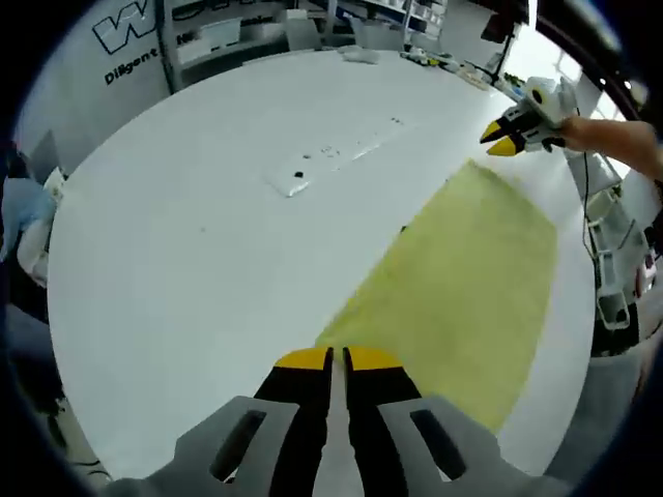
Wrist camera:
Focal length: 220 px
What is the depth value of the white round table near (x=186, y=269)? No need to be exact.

about 7 inches

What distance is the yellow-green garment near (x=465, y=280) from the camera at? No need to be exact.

about 8 inches

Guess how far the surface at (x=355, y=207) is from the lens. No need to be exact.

about 9 inches

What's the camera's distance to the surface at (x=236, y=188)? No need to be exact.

about 9 inches

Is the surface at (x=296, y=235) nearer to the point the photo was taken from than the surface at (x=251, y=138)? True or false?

true

